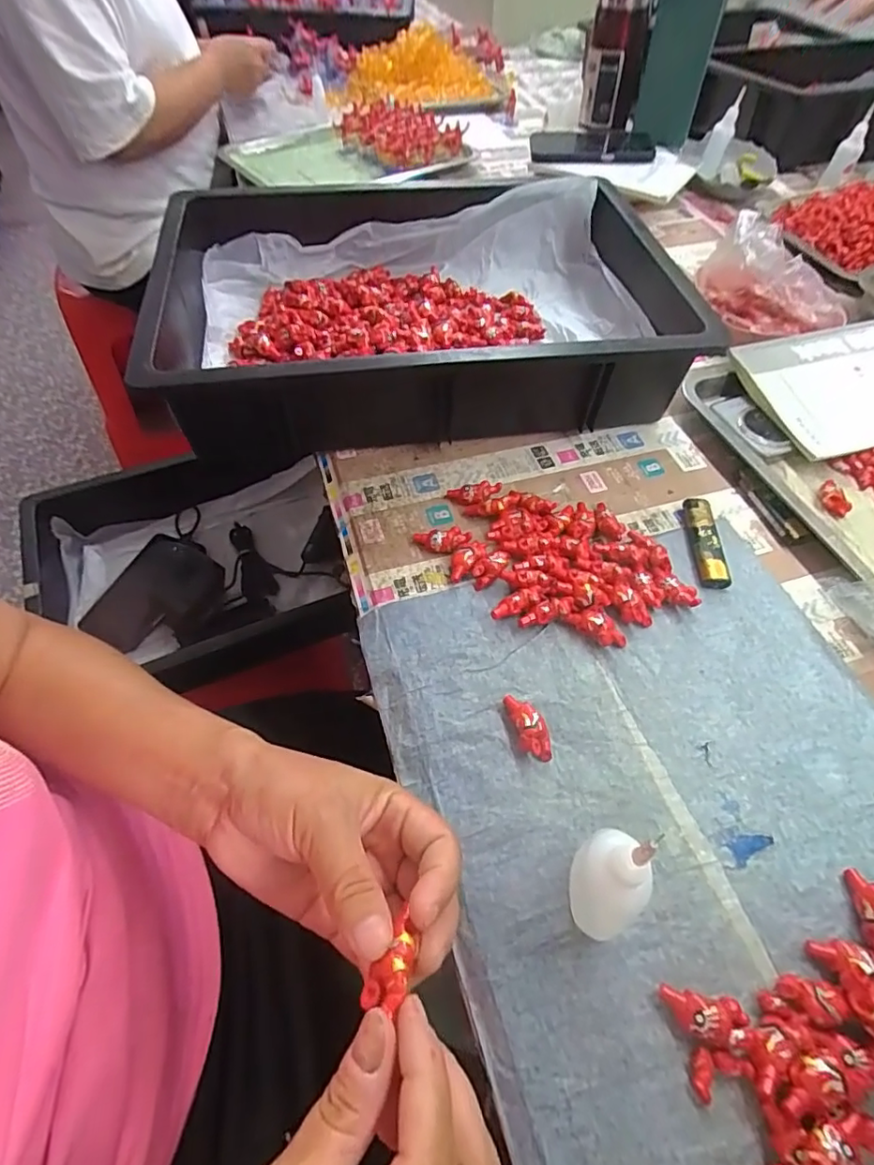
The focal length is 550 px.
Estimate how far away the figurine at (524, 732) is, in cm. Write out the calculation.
Edge pixels: (515, 697), (541, 762)
True span ≈ 4.2 cm
Apparent span = √((541 − 515)² + (762 − 697)²) = 70 px
Distance = focal length × true span ÷ apparent span = 550 × 4.2 ÷ 70 = 33.0 cm
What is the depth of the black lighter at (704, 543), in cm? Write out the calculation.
Edge pixels: (692, 497), (717, 589)
True span ≈ 7.3 cm
Apparent span = √((717 − 692)² + (589 − 497)²) = 95 px
Distance = focal length × true span ÷ apparent span = 550 × 7.3 ÷ 95 = 42.3 cm
